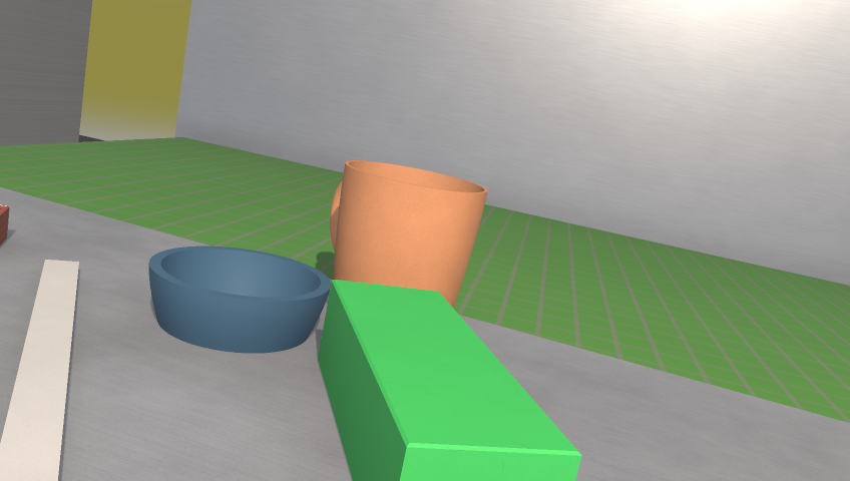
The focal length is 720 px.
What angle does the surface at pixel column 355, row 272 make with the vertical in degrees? 6°
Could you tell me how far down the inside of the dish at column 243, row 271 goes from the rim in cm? 2 cm
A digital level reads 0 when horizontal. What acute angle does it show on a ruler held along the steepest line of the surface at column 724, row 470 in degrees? 0°
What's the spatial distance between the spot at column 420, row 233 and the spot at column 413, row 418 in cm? 15 cm
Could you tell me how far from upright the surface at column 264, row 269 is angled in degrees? 11°
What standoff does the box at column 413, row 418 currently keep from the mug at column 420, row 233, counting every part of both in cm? 3 cm
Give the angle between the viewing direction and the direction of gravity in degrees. 79°
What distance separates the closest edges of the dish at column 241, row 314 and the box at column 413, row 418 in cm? 1 cm
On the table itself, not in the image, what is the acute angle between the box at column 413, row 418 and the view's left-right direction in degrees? 75°
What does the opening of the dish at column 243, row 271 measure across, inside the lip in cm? 7 cm
